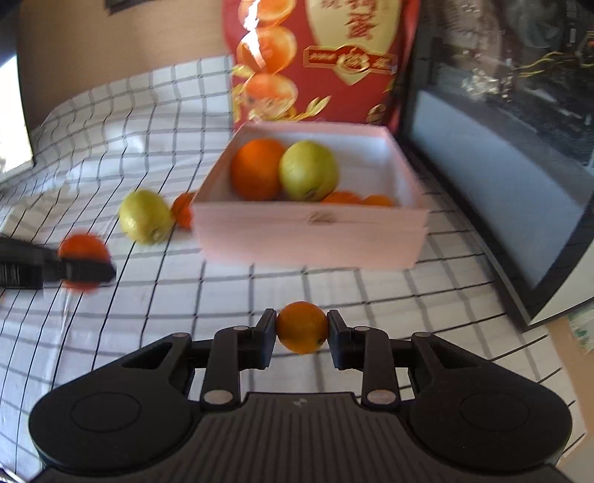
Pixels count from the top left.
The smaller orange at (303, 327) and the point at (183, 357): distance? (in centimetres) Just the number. 5.7
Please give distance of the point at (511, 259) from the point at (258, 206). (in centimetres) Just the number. 23.3
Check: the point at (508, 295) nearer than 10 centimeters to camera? no
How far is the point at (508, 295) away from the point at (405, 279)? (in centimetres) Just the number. 10.8
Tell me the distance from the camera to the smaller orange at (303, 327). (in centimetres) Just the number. 11.9
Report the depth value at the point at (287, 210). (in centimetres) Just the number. 21.4
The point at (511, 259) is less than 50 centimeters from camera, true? yes
